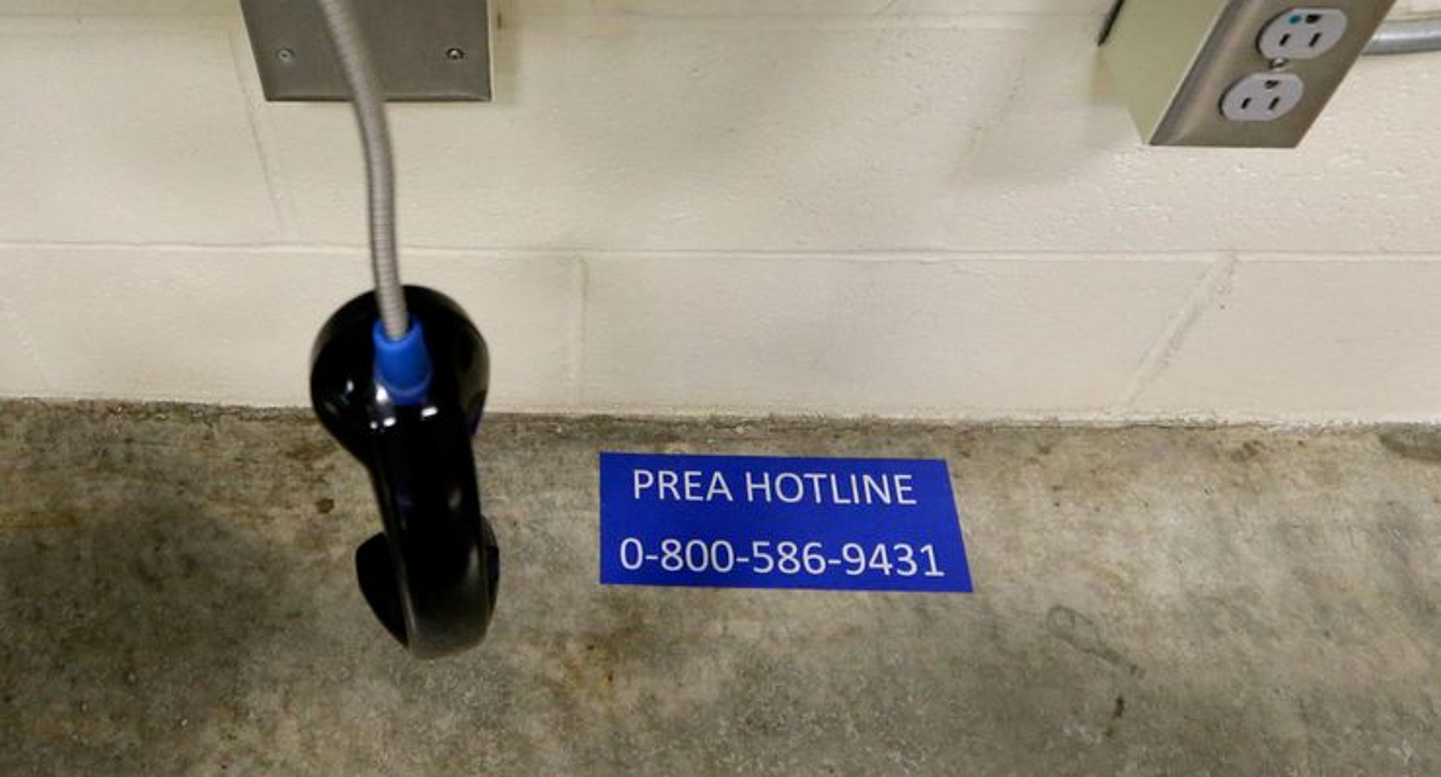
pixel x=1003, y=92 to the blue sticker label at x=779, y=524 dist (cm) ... 31.4
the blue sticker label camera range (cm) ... 89.1
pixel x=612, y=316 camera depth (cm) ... 87.6
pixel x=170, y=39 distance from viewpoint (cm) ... 70.6
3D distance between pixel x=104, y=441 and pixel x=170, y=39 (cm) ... 32.4
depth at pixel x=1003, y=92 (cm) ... 75.0
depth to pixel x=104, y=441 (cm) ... 90.9
